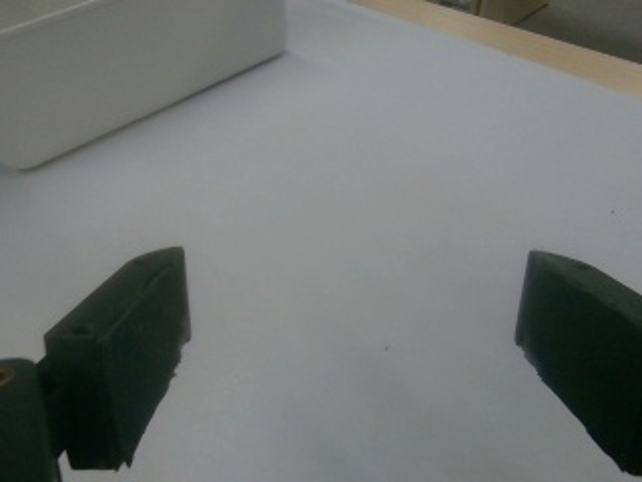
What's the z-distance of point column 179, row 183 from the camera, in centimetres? I'd estimate 29.8 centimetres.
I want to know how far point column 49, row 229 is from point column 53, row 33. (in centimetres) I get 12.7 centimetres.
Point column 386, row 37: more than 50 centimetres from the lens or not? No.
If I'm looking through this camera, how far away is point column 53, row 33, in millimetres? Approximately 275 millimetres.
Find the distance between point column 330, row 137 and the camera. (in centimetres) The camera is 31.8 centimetres from point column 330, row 137.
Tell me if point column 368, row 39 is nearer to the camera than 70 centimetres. Yes.
